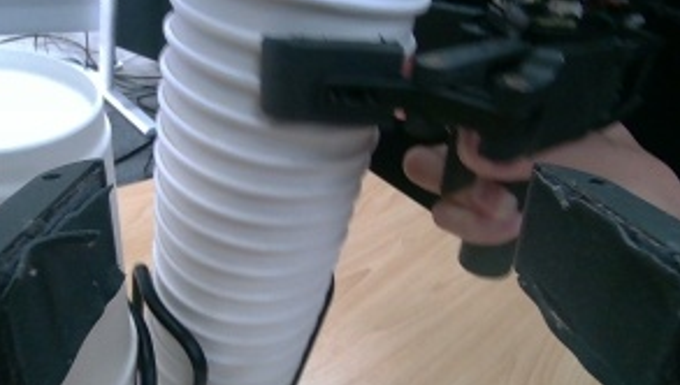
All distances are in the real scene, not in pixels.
Q: How far off is the spot at pixel (504, 70) from the spot at pixel (256, 263)?
A: roughly 0.11 metres
Q: From where this photo was taken, how far away is the spot at pixel (504, 70)?
A: roughly 0.15 metres
Q: what depth is the spot at pixel (161, 344) at
A: roughly 0.23 metres
Q: From the spot at pixel (193, 233), how far is the spot at pixel (68, 40)?
A: roughly 2.40 metres
